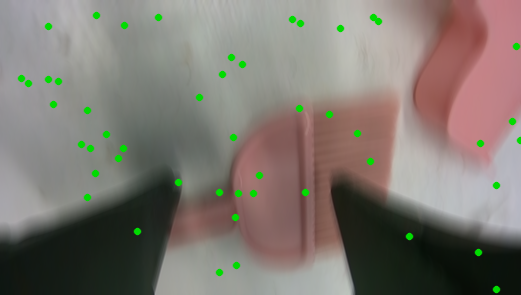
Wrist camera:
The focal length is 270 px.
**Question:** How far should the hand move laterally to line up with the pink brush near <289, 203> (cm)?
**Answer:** 2.4 to the right

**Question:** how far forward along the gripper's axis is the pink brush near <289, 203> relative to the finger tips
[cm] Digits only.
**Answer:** 0.8

